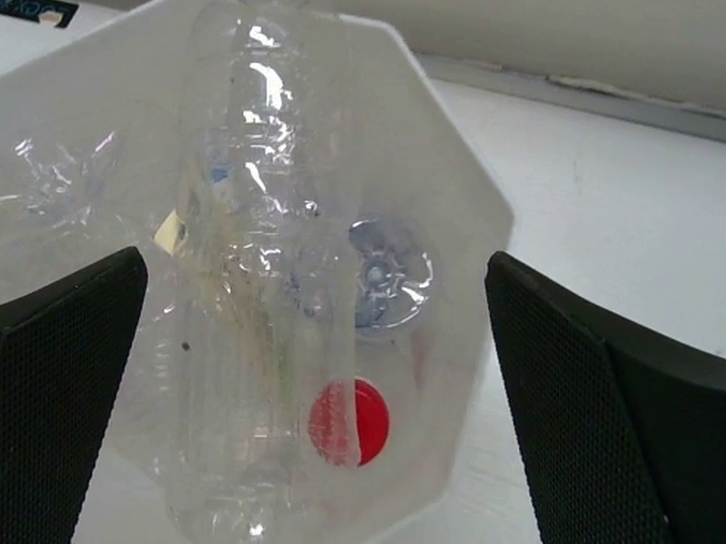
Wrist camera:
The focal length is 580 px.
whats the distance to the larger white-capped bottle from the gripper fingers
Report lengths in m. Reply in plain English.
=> I estimate 0.111 meters.
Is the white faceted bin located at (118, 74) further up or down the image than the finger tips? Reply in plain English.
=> In the image, the white faceted bin located at (118, 74) appears further up.
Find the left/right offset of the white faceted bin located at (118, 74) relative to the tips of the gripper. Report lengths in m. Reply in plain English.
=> Roughly 0.082 meters to the left for the white faceted bin.
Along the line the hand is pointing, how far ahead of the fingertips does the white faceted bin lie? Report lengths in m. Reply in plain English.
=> 0.101 meters.
